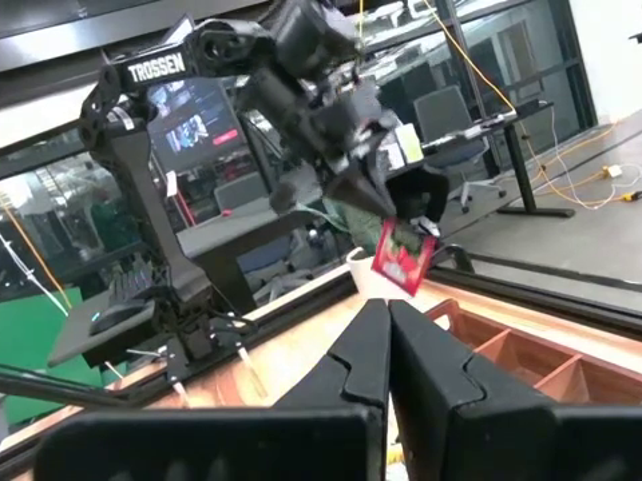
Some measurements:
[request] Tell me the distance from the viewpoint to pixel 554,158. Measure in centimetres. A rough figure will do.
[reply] Roughly 402 cm from the viewpoint.
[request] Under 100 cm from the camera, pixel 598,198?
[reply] Nope.
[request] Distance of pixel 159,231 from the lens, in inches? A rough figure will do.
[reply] 26 in.
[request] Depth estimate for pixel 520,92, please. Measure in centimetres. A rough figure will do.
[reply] It's roughly 416 cm from the lens.
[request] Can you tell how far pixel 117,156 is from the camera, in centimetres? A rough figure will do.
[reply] Its depth is about 60 cm.
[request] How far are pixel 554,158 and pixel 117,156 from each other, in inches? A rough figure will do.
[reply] That's roughly 170 in.
